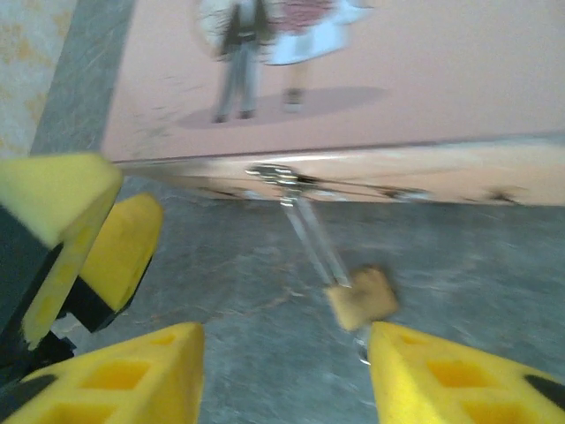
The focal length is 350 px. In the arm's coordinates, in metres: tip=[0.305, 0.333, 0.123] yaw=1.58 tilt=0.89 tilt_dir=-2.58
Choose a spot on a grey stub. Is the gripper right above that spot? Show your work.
Grey stub: pixel (360, 346)
Going straight down, the gripper lands at: (397, 321)
Error right in the picture ≈ -0.021 m
Error up in the picture ≈ -0.013 m
Picture right, in the arm's axes = (cos(yaw), sin(yaw)) = (cos(1.58), sin(1.58)) = (-0.009, 1.000)
Picture up, in the arm's axes = (-sin(yaw), cos(yaw)) = (-1.000, -0.009)
Move = error right × picture right + error up × picture up = -0.021 × (-0.009, 1.000) + (-0.013) × (-1.000, -0.009) = (0.013, -0.021) m
Target = tip + move = (0.305, 0.333) + (0.013, -0.021) = (0.318, 0.312) m
Distance to move = √(0.013² + (-0.021)²) = 0.025 m
Lined up (within 0.02 m)? 0.025 ≥ 0.02, so no
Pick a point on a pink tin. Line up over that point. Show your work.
Pink tin: pixel (397, 88)
Going straight down, the gripper lands at: (397, 321)
Error right in the picture ≈ 0.031 m
Error up in the picture ≈ 0.079 m
Picture right, in the arm's axes = (cos(yaw), sin(yaw)) = (cos(1.58), sin(1.58)) = (-0.009, 1.000)
Picture up, in the arm's axes = (-sin(yaw), cos(yaw)) = (-1.000, -0.009)
Move = error right × picture right + error up × picture up = 0.031 × (-0.009, 1.000) + 0.079 × (-1.000, -0.009) = (-0.079, 0.030) m
Target = tip + move = (0.305, 0.333) + (-0.079, 0.030) = (0.226, 0.363) m
Distance to move = √((-0.079)² + 0.030²) = 0.085 m
Lined up already (within 0.02 m)? 0.085 ≥ 0.02, so no
